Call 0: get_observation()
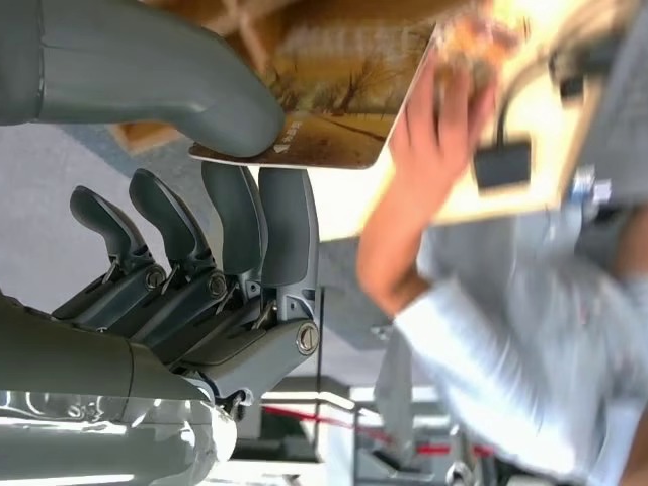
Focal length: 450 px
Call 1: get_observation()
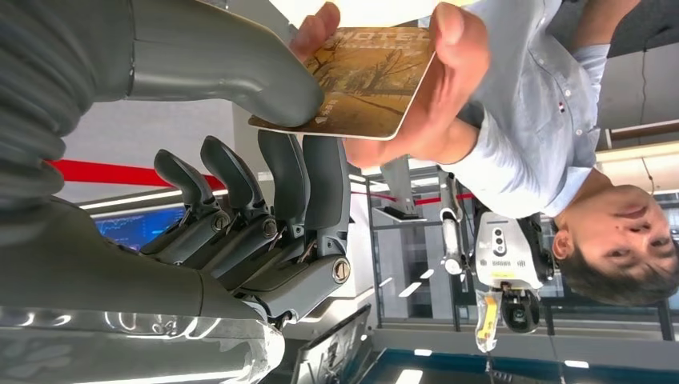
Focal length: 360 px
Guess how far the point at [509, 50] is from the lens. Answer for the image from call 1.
About 51.1 cm.
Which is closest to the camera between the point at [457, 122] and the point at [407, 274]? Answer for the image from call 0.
The point at [457, 122].
